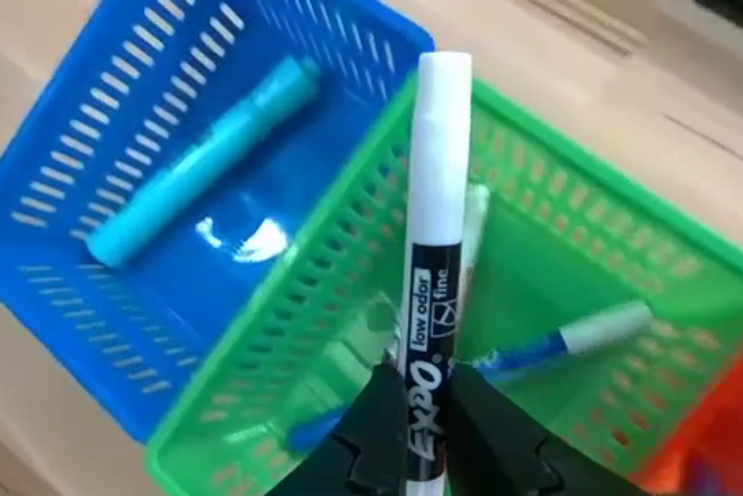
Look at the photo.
Tip to tip, the teal marker measures about twelve centimetres.
The distance between the lens and the teal marker is twenty-one centimetres.
The distance between the lens and the black label is nine centimetres.
The actual distance between the teal marker at (197, 156) and the black label at (432, 253) is close to sixteen centimetres.
